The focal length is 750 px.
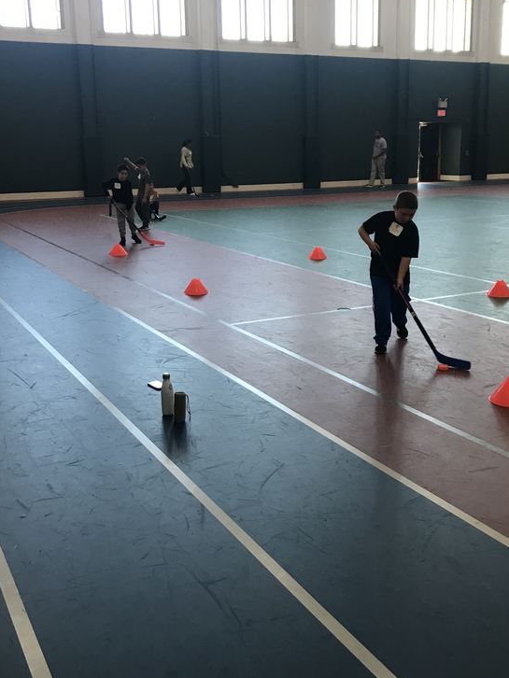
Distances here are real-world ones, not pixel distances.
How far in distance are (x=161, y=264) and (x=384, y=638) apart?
10.1 m

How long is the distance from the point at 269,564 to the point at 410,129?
97.8 ft

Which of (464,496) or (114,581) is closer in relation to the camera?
(114,581)

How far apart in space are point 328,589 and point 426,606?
1.52ft

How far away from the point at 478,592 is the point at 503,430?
7.01 ft

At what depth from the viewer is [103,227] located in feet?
59.5

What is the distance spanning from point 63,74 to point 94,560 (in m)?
24.0

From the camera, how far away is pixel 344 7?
1141 inches

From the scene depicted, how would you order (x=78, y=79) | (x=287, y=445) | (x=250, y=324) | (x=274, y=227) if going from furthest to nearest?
(x=78, y=79) > (x=274, y=227) > (x=250, y=324) > (x=287, y=445)

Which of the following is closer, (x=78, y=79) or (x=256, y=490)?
(x=256, y=490)

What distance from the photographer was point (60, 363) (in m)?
7.33

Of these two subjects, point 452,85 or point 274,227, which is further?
point 452,85

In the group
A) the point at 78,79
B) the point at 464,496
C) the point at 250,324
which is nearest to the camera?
the point at 464,496

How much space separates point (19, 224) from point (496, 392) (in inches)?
612

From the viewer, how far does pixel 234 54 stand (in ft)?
89.8

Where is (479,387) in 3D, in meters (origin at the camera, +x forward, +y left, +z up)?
(6.45, -1.95, -0.42)

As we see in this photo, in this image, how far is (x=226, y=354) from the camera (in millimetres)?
7536

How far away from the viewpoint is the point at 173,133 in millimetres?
27149

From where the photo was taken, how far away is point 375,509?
4348 millimetres

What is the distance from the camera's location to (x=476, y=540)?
3.99 m

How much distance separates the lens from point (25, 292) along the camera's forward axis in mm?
10589

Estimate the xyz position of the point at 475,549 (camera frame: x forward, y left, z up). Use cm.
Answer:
(390, -116, -110)

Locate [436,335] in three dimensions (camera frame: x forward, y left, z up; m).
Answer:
(8.11, -1.98, 0.04)
